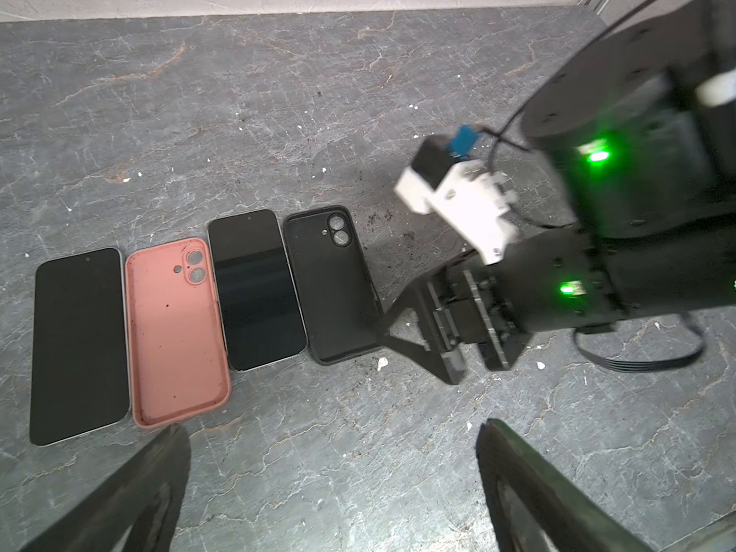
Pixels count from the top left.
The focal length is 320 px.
Am I right that the black case near [337, 295] is wider than 11 centimetres? Write 1 for yes and 0 for no. 0
I want to know how far the black case near [337, 295] is from the camera. Round it. Say it as you would aloud. Thirty-two centimetres.
What depth does the camera see the pink phone case near [180, 366] at? Round it. Say it as you would aloud. Twenty-seven centimetres.
So how long's the black case near [337, 295]? Round it. Say it as you would aloud. Fifteen centimetres.
Measure the pink phone case near [180, 366] for me, longest side. Round it. Say it as you would aloud. Fifteen centimetres.
